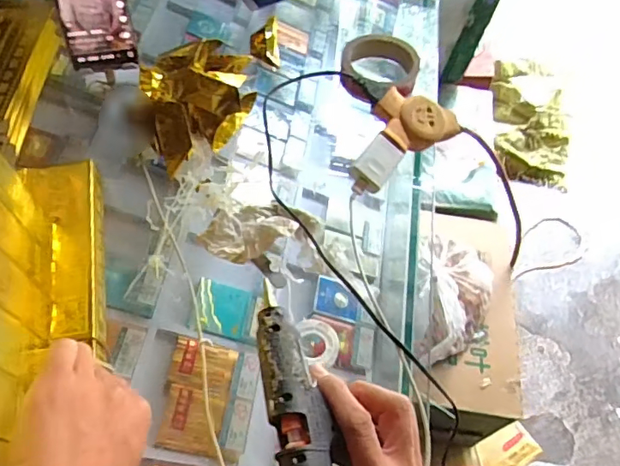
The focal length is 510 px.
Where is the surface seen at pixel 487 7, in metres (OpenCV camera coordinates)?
(0.293, -0.372, 0.844)

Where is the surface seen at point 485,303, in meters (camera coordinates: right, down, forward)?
(0.252, 0.102, 0.735)

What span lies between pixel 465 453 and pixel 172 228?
0.612 m

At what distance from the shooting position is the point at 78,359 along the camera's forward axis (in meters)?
0.318

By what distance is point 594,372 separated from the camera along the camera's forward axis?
4.302ft

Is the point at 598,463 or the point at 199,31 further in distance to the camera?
the point at 598,463

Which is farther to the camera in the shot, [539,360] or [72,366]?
[539,360]

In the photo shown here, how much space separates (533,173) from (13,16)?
1.436 metres

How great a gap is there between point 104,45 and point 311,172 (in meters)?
0.352

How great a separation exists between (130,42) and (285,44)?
0.361 metres

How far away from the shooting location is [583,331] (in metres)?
1.358

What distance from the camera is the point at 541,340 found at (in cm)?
134.5

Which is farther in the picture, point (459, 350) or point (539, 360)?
point (539, 360)

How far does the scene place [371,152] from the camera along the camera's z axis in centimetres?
55.6

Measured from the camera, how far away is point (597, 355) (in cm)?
133.2

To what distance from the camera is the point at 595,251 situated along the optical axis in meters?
1.480

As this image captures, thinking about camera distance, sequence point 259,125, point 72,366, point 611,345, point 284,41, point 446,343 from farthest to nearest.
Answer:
point 611,345, point 284,41, point 259,125, point 446,343, point 72,366

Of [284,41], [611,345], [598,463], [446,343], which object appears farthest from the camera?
[611,345]

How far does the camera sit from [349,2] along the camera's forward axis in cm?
102.6

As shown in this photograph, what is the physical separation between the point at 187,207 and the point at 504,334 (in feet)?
1.621

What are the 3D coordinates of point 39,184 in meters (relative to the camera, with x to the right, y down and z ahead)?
(-0.268, -0.048, 0.508)

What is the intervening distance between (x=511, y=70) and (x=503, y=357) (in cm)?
110.7

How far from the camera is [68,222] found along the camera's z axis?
19.17 inches
